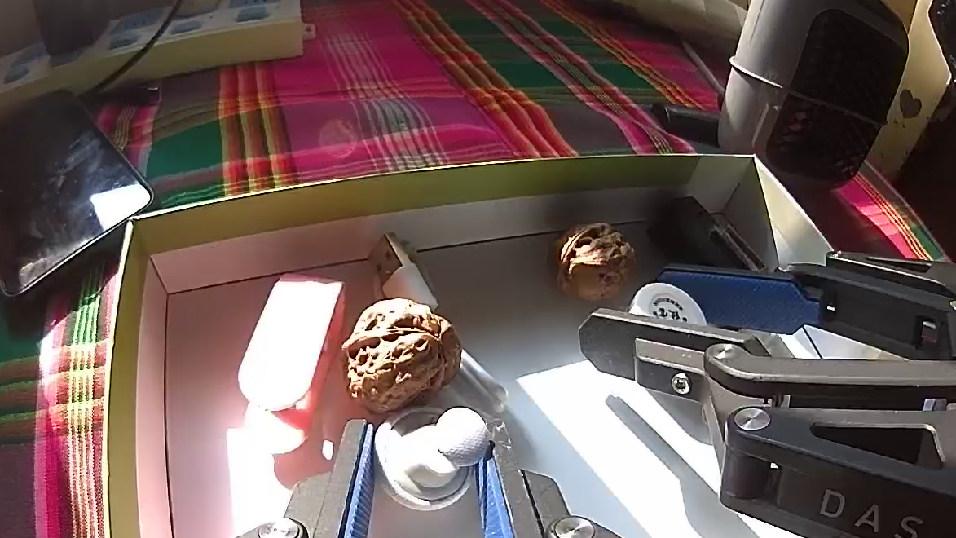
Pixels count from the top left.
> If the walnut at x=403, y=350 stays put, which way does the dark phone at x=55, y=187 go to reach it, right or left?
Right
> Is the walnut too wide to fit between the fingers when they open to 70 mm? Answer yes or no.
No
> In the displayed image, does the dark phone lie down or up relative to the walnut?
Up
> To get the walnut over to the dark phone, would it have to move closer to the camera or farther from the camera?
Farther
